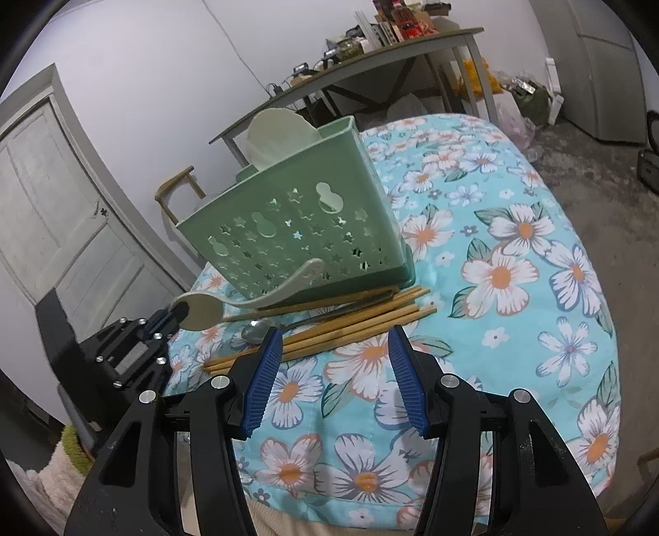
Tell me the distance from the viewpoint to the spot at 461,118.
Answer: 0.427 m
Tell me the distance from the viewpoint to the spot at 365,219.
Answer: 0.183 m
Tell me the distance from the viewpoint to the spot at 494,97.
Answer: 1.059 m
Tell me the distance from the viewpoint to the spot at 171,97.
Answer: 1.159 m
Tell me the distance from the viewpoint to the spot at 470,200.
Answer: 0.244 m
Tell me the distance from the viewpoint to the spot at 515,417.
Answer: 0.054 m
